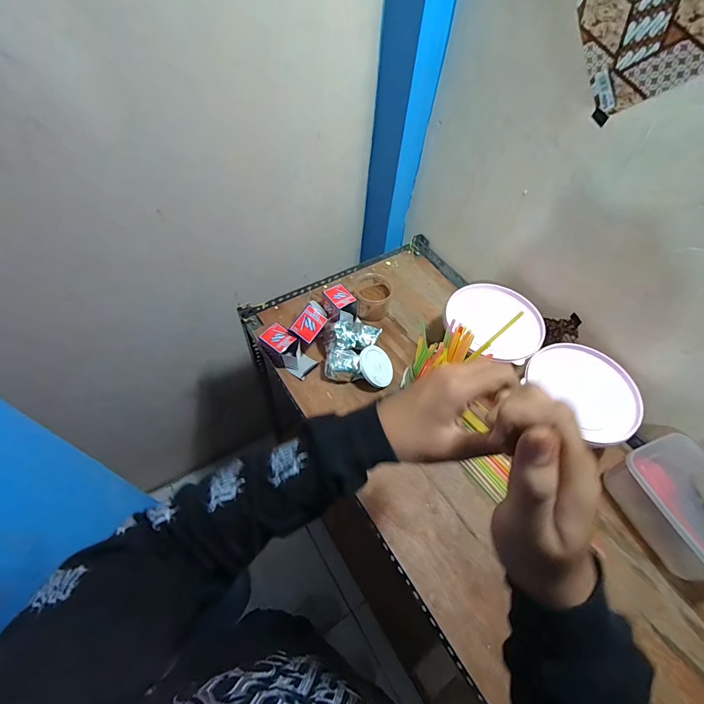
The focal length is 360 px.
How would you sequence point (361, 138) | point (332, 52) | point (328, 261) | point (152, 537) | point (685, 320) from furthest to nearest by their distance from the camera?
point (328, 261) > point (361, 138) > point (332, 52) > point (685, 320) > point (152, 537)

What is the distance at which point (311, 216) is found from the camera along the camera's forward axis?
913 millimetres

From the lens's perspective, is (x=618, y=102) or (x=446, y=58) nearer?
(x=618, y=102)

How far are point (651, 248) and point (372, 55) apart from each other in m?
0.633

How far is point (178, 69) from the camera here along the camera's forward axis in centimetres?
61.9

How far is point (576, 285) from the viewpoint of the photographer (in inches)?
26.69

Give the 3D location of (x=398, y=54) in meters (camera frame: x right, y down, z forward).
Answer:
(0.089, -0.569, 0.696)

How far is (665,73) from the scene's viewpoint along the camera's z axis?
18.00 inches

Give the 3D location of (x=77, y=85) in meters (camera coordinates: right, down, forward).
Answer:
(-0.422, -0.410, 0.559)

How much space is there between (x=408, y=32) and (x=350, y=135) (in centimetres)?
21.7

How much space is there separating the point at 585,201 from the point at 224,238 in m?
0.736

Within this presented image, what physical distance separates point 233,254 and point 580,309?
777 mm

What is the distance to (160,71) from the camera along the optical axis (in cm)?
60.9

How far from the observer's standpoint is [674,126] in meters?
0.473

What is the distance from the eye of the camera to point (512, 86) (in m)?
0.620

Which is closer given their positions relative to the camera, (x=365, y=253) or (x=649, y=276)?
(x=649, y=276)

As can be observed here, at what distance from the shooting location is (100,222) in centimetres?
71.5

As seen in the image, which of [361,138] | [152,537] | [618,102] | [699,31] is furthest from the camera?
[361,138]

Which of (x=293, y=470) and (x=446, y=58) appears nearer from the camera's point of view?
(x=293, y=470)

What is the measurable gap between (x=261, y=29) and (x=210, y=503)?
0.759 metres

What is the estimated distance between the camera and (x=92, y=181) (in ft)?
2.162

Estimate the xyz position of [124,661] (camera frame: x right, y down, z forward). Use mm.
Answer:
(-156, 212, 249)

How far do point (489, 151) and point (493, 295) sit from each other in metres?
0.279
